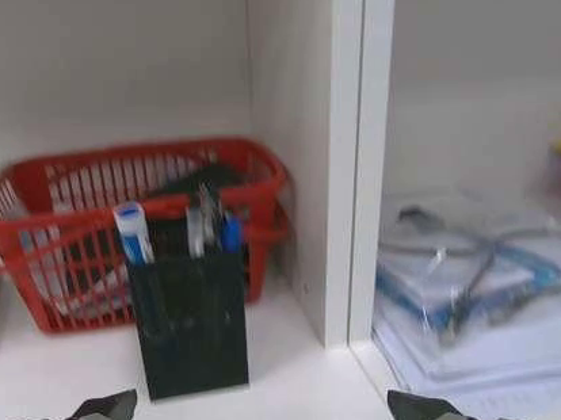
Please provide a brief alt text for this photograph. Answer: A white shelving unit contains stationery, a plastic basket, and a stack of papers with bagged items on top.
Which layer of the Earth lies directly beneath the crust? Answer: The mantle
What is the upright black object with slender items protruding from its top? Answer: A pen holder
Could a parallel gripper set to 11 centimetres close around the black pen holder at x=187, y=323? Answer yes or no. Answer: yes
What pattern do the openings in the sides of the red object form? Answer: The openings form rows of narrow, upright slots.
